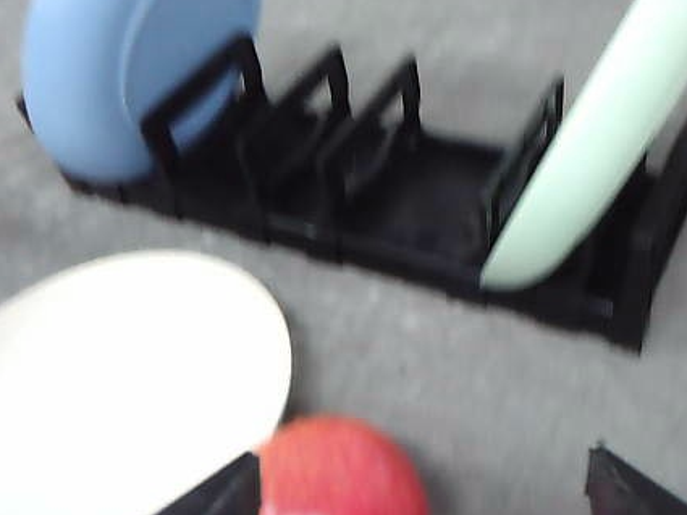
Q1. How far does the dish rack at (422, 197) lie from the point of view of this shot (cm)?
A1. 44.7

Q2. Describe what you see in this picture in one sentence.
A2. A black rack holding a blue dish and a pale green dish stands on a grey surface, with a white round dish and a red rounded object in front of it.

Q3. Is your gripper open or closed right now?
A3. It's open.

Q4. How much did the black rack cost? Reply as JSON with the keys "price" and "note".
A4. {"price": null, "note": "The price of the rack can't be told from the photo."}

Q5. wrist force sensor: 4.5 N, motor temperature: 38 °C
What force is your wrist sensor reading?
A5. My wrist force sensor reads 4.5 N.

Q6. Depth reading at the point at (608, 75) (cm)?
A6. 23.4

